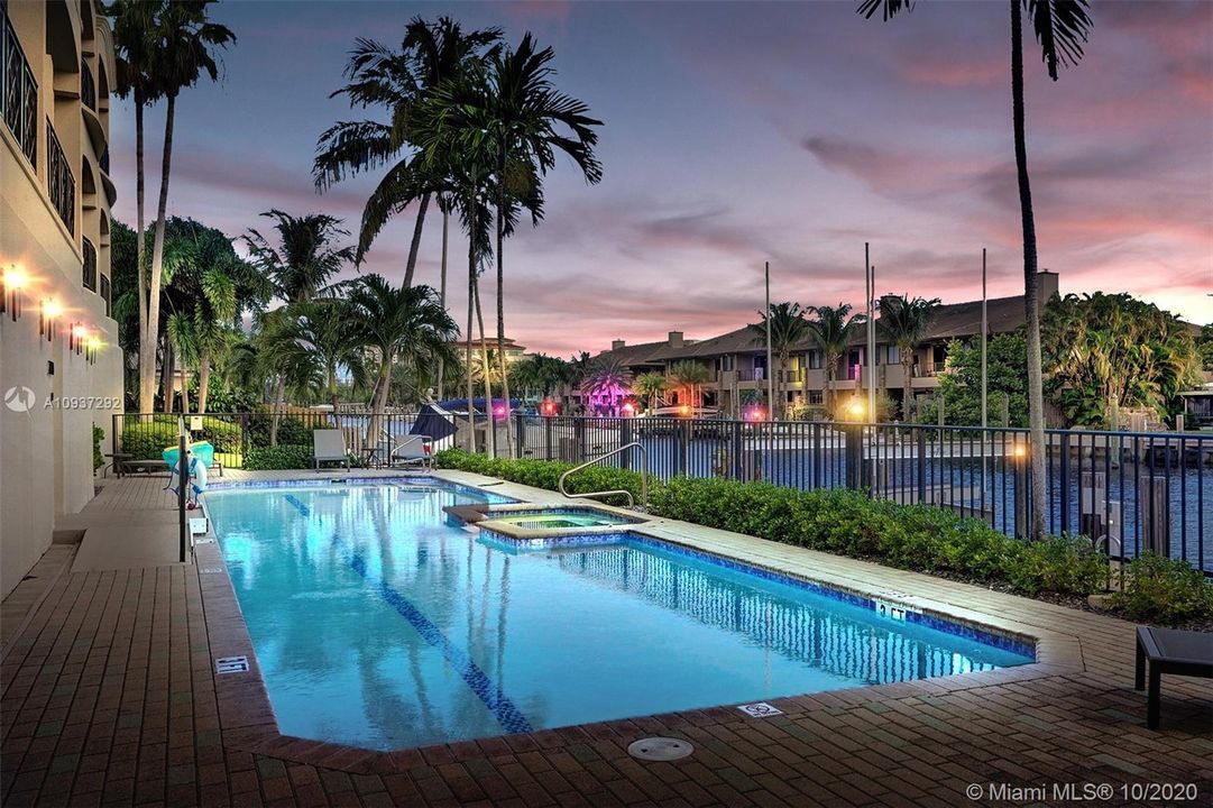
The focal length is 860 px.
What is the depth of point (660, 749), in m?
3.587
